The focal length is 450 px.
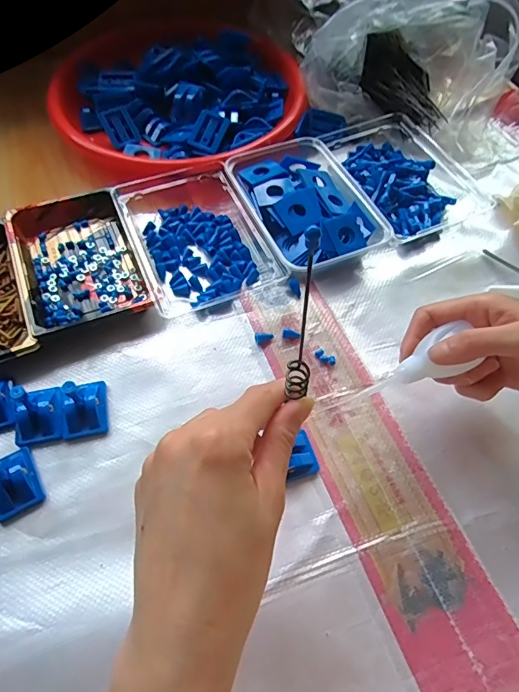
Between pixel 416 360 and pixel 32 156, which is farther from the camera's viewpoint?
pixel 32 156

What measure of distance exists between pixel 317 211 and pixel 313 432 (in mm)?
215

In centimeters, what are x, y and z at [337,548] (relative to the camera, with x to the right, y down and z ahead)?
(5.3, 13.9, 30.6)

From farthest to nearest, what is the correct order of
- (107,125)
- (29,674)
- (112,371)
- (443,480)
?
(107,125), (112,371), (443,480), (29,674)

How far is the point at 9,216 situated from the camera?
0.438 m

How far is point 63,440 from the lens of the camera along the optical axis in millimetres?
344

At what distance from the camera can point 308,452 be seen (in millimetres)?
337

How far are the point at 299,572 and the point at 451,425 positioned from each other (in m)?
0.166

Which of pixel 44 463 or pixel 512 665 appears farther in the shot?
pixel 44 463

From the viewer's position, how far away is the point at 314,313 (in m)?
0.412

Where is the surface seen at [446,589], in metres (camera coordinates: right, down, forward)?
(0.122, 0.160, 0.293)

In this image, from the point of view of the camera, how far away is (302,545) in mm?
305

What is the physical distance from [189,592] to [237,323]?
0.836 ft

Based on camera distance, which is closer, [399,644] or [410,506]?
[399,644]

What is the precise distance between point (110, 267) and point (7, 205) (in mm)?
166

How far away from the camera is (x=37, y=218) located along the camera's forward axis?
1.463 feet

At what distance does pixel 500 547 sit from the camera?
1.008 ft

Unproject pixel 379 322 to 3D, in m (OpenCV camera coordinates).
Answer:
(0.109, -0.021, 0.407)

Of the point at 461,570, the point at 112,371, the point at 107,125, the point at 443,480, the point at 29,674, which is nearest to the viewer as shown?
the point at 29,674

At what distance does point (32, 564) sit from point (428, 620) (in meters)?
0.261

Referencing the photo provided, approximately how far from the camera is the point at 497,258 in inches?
17.36

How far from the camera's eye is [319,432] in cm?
35.1
